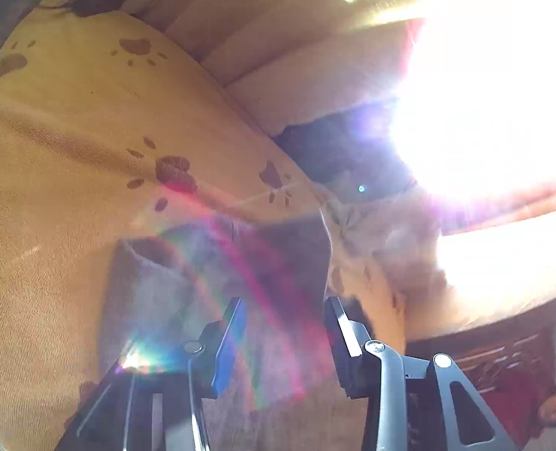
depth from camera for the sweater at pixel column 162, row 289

12.1cm.

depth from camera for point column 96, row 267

9.7cm.

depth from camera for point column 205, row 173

18.8cm.

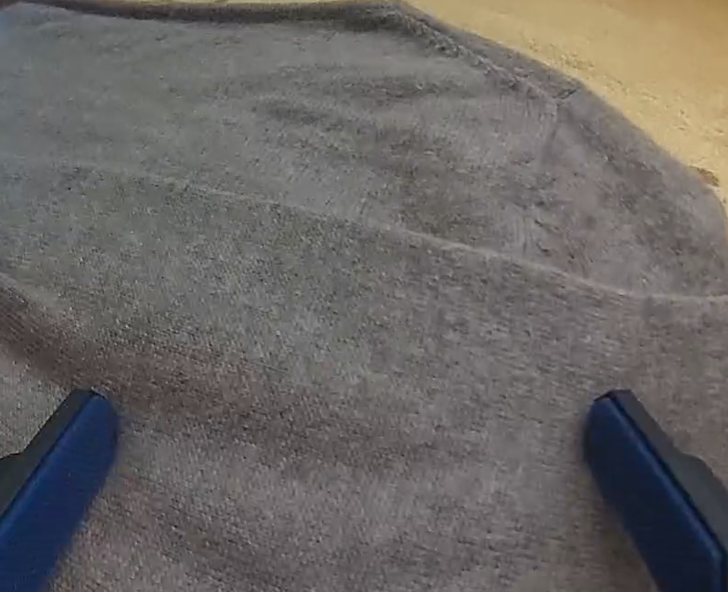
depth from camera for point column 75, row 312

12.1cm.

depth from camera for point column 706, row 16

21.2cm.

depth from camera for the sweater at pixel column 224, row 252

13.1cm.

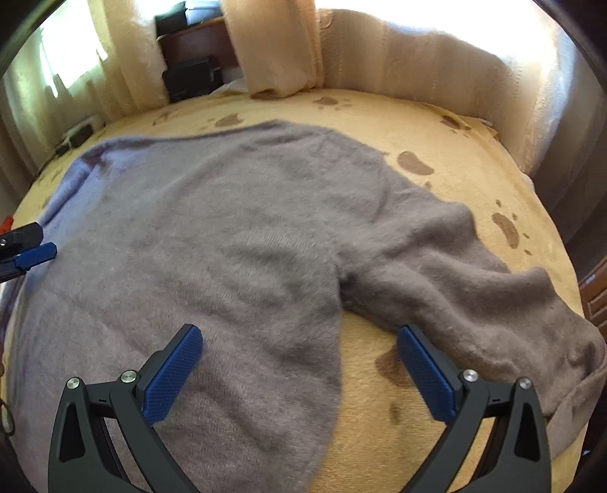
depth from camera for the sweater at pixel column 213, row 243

14.4cm.

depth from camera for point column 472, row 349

10.0cm.

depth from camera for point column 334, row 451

8.4cm.

